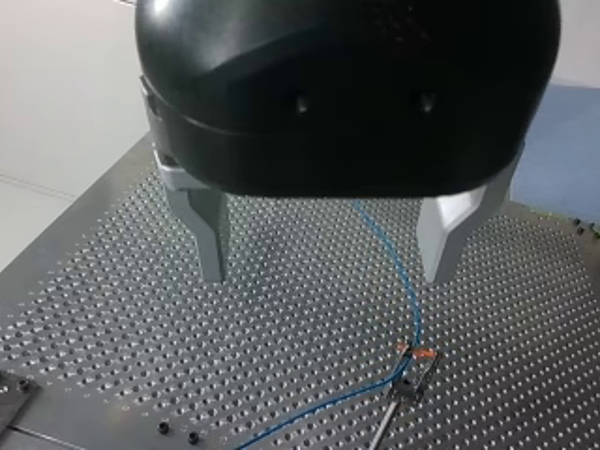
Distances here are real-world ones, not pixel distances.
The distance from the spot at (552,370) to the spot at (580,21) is 95.9 cm.
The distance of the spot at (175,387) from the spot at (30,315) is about 18.3 cm.
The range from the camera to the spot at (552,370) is 71.9 cm.
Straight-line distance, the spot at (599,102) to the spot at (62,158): 153.5 cm.
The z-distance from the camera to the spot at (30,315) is 61.4 cm.
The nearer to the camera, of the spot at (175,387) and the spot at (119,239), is the spot at (175,387).
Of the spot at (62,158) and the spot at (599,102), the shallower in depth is the spot at (599,102).
